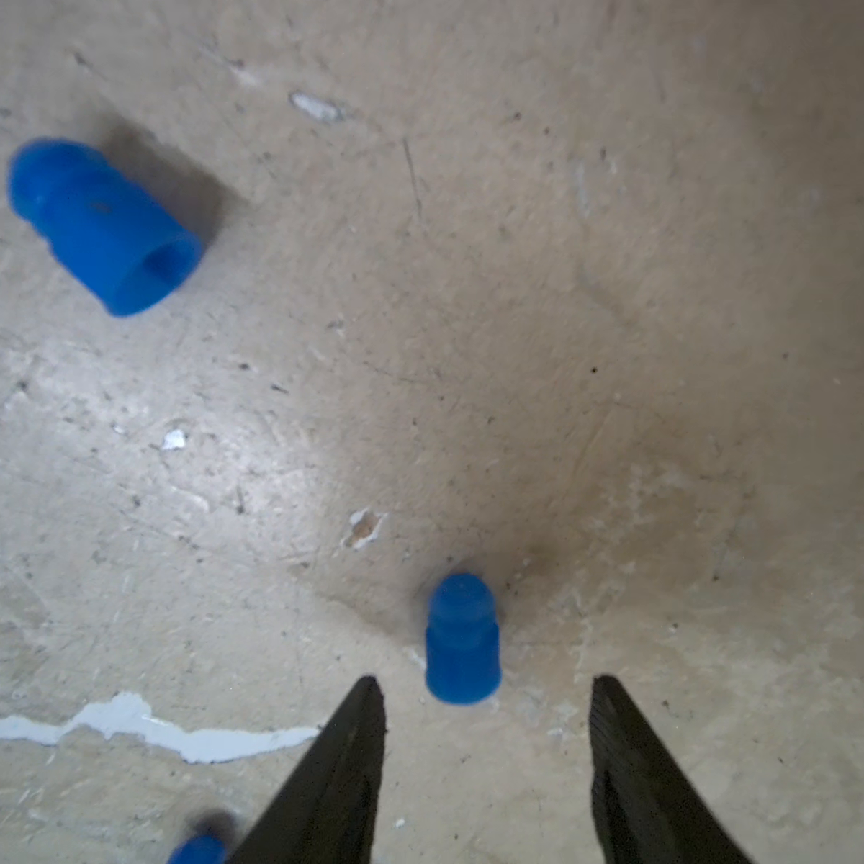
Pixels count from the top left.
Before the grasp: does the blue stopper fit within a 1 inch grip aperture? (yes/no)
Yes
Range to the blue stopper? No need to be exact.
Around 4 inches
